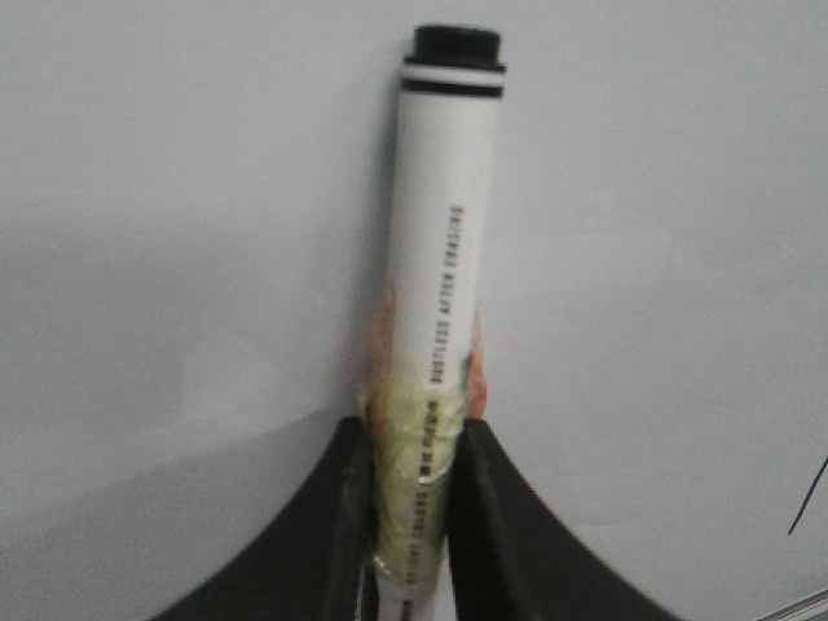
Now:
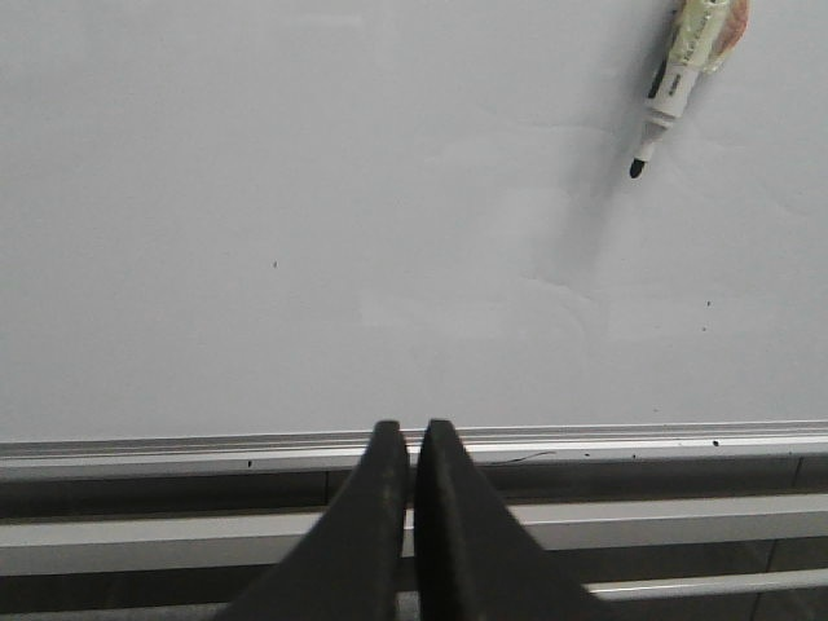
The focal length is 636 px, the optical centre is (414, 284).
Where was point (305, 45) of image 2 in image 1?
out of view
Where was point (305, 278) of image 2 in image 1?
out of view
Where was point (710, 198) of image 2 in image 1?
hidden
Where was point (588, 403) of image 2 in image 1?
out of view
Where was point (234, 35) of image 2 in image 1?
out of view
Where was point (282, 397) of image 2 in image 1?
out of view
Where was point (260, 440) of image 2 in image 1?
out of view
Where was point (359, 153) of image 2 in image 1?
out of view
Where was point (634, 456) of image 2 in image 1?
out of view
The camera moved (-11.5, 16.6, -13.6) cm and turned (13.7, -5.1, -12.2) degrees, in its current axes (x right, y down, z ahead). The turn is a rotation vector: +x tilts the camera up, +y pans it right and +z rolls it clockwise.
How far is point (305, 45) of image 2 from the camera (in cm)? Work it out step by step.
In image 1: out of view, so can't triangulate
Estimated depth ≈ 24.4 cm
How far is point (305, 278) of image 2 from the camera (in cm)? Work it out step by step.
In image 1: out of view, so can't triangulate
Estimated depth ≈ 27.5 cm
